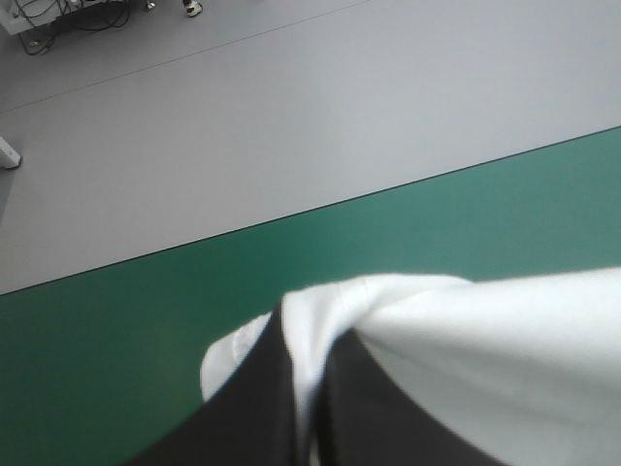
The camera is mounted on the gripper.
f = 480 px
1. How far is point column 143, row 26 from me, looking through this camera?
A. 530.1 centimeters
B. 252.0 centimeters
B.
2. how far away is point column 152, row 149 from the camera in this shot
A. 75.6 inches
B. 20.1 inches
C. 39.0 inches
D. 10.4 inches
A.
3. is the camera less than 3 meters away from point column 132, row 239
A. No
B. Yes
B.
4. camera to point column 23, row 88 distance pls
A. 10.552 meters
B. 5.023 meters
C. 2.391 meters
C.
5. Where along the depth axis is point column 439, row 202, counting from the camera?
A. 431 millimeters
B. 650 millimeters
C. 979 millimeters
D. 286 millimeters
A.
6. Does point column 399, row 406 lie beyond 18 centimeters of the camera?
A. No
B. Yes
A.
